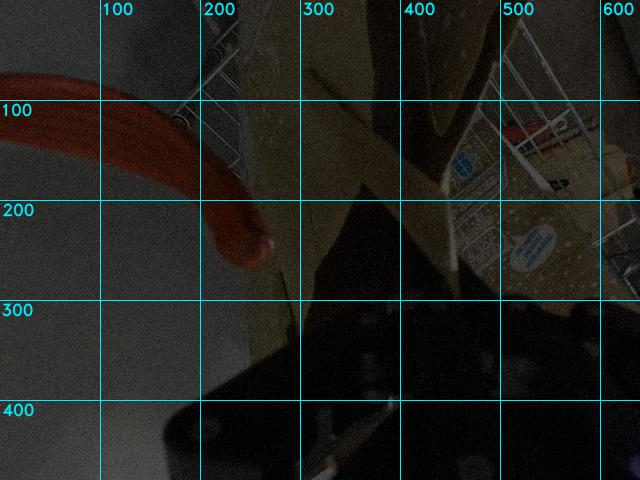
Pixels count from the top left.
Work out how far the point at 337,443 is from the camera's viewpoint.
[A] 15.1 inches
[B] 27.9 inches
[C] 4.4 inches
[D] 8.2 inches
C

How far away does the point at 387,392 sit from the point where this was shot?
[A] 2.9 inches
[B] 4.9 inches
B

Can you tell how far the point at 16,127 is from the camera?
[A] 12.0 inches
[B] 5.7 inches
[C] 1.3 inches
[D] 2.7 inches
B

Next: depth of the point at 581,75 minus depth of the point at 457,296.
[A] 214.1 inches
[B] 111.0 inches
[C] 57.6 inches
C

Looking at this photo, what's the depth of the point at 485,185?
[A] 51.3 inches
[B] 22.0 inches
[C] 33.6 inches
B

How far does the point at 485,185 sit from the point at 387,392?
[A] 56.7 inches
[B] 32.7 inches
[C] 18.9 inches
C

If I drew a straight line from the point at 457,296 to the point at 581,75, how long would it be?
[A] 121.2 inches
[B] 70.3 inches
B

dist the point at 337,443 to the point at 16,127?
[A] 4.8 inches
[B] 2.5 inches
A

